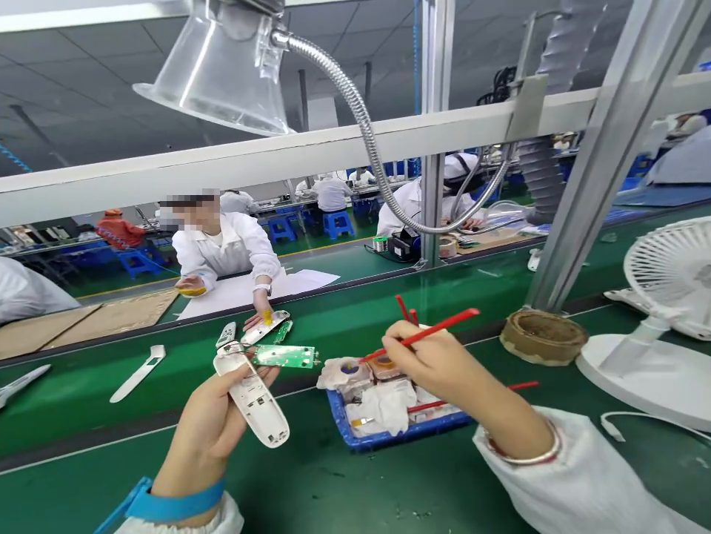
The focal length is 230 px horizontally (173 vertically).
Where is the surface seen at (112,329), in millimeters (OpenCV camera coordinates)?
(-785, 268, 626)

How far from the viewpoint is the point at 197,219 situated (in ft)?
2.463

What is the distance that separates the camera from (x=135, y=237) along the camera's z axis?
2926 mm

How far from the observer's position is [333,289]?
76.6 centimetres

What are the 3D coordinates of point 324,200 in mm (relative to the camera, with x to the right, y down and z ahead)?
(-529, -1447, 3754)

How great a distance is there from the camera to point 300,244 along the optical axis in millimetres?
4708

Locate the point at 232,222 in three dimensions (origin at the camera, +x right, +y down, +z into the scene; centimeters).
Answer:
(-50.2, -24.3, 86.4)

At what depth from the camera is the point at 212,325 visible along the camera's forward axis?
630 mm

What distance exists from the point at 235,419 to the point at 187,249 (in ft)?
2.857

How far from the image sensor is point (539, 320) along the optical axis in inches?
19.61

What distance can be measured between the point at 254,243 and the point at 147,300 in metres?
0.536

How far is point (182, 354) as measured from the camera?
1.706 ft

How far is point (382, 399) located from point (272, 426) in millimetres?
168

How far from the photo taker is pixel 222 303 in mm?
728

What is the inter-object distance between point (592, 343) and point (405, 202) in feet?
3.409

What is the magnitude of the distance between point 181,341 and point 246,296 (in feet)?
0.850

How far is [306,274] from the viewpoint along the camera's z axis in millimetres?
881
